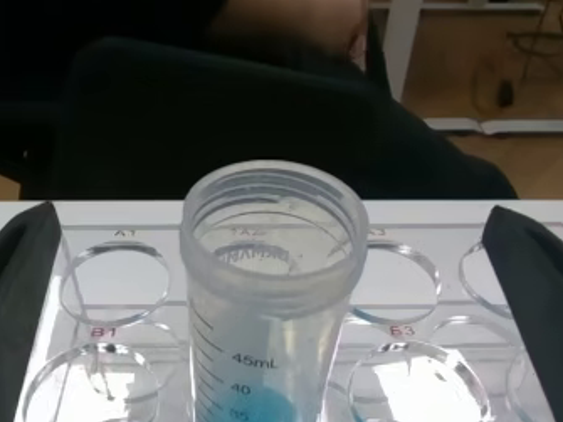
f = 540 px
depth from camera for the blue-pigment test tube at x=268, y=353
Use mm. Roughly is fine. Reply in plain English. The blue-pigment test tube at x=268, y=353 sits about 94 millimeters away.
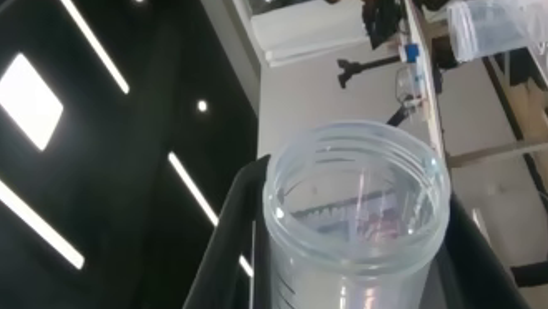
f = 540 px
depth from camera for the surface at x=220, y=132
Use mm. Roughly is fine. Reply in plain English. The surface at x=220, y=132 sits about 5967 millimeters away.
